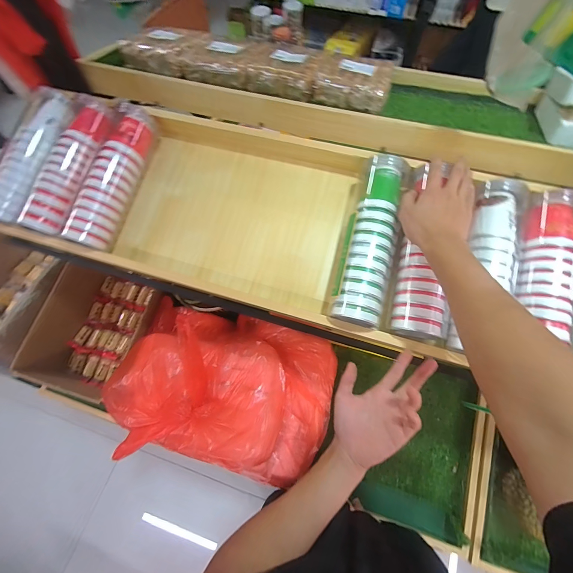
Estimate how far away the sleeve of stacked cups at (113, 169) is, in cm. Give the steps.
Endpoints: (141, 107), (82, 245)
Actual span ≈ 29.4 cm
Span in the image = √((141 - 82)² + (245 - 107)²) = 150 px
Focal length ≈ 300 px
Depth = focal length · actual span / span in the image = 300 · 29.4 / 150 = 58.8 cm
